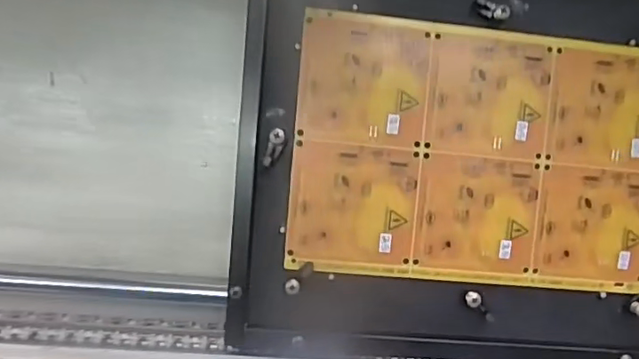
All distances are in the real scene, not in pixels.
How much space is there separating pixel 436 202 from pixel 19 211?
1.014 ft

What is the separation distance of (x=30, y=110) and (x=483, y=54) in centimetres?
32.1

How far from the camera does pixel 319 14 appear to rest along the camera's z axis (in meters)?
0.309

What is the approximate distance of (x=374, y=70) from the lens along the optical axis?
0.308 metres

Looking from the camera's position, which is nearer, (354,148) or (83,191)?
(354,148)

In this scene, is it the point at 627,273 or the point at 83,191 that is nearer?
the point at 627,273

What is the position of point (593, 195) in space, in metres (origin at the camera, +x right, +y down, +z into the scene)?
(0.161, 0.009, 0.305)

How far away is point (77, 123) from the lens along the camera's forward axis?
432mm

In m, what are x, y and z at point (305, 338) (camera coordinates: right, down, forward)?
(-0.006, 0.089, 0.313)

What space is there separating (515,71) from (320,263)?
0.155 m

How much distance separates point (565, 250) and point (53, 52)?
0.374 metres

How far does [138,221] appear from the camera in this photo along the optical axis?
0.435 meters

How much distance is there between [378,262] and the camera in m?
0.311

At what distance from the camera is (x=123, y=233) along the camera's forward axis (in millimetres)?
437

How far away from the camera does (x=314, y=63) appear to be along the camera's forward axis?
310 millimetres

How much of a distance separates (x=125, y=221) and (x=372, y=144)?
0.219 metres

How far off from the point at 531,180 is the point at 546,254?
0.146 ft

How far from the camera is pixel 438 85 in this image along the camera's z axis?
306 millimetres

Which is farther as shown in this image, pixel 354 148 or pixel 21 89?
pixel 21 89

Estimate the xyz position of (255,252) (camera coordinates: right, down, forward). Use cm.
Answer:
(-3.3, 4.1, 31.5)

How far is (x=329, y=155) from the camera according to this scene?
31.0 cm
